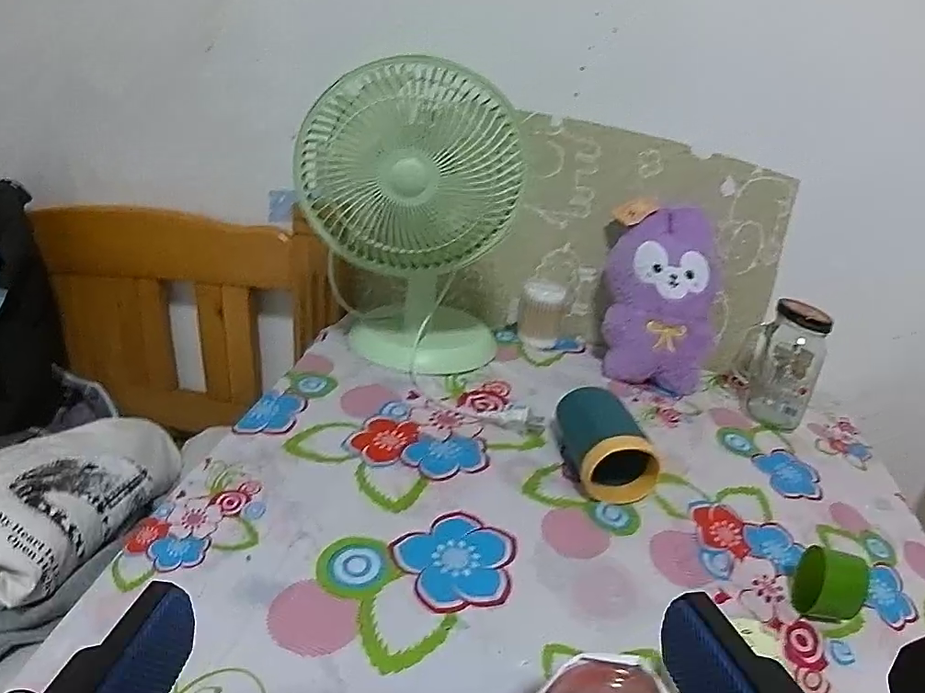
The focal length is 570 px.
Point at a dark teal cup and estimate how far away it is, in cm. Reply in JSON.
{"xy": [602, 442], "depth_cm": 42.1}
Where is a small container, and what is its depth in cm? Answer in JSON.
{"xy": [542, 312], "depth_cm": 67.1}
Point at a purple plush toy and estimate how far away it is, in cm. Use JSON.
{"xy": [662, 295], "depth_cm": 58.3}
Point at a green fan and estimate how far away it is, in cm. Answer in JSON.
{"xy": [413, 198], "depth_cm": 47.2}
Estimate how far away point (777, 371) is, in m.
0.547
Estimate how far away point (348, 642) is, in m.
0.311
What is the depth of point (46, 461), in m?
0.552
